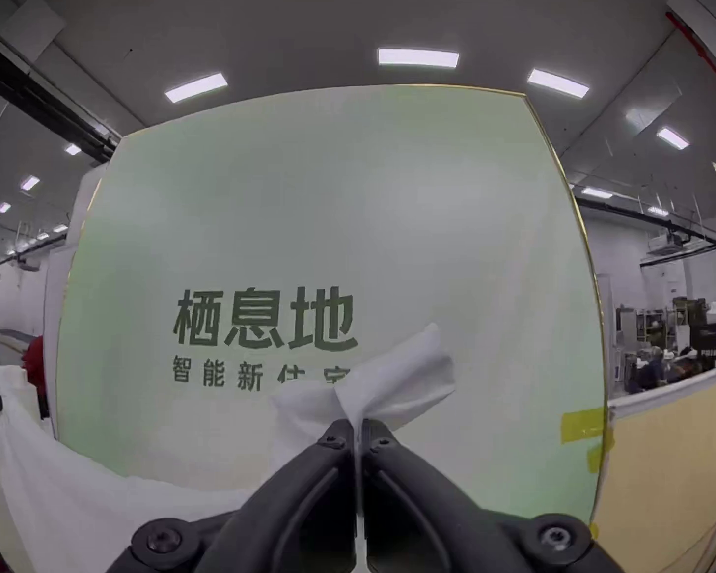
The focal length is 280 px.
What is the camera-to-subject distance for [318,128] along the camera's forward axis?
50.4 cm

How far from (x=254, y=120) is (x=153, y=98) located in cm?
544.7

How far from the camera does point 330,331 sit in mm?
389

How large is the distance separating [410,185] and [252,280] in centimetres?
30.3

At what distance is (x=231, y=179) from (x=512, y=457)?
2.209ft

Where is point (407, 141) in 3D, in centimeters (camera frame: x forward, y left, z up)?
(48.1, -9.2, 27.5)

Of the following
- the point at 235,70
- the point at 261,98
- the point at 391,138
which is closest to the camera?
the point at 391,138

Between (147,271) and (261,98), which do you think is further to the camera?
(261,98)

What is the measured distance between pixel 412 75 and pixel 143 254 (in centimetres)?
461.5

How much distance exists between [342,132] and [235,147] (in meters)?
0.224

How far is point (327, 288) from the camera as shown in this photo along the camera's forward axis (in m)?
0.407

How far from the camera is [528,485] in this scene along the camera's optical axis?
0.971ft

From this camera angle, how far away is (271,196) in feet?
1.515

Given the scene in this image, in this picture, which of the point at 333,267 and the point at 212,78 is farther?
the point at 212,78

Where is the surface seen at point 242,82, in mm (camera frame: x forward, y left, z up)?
(3548, 1879, 3362)

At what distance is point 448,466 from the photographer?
0.321m

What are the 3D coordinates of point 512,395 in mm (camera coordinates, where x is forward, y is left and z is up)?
(343, -224, -155)

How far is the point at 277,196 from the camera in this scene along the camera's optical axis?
1.513ft

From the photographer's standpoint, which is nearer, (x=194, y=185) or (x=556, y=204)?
(x=556, y=204)

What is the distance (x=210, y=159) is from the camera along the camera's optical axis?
0.503 metres

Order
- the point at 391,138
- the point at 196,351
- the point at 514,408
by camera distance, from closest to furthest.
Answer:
1. the point at 514,408
2. the point at 196,351
3. the point at 391,138

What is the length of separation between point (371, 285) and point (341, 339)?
0.088 m

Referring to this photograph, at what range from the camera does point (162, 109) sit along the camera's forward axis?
3719mm
